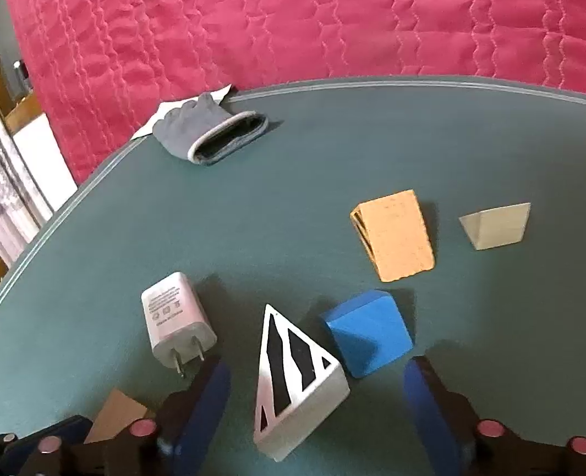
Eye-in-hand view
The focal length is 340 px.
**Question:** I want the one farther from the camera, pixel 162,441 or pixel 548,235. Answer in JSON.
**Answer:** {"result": "pixel 548,235"}

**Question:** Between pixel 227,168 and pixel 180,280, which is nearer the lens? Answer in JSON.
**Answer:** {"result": "pixel 180,280"}

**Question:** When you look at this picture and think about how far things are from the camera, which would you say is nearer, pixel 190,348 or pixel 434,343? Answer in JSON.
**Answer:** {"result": "pixel 434,343"}

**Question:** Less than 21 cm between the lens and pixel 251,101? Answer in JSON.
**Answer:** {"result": false}

